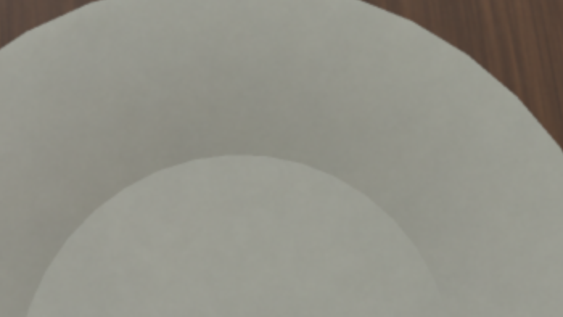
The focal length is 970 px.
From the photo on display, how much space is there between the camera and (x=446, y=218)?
0.609 feet

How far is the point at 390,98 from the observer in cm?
18.6

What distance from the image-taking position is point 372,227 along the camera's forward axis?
0.19 meters

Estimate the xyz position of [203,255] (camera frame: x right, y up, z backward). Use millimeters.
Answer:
(-15, -18, -184)

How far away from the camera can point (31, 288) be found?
179mm

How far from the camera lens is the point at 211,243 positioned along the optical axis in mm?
184

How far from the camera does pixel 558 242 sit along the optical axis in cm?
18.1

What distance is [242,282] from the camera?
18.3cm

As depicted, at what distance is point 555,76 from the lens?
203 millimetres

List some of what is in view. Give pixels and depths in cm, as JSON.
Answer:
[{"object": "plate", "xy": [226, 227], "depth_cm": 18.5}]
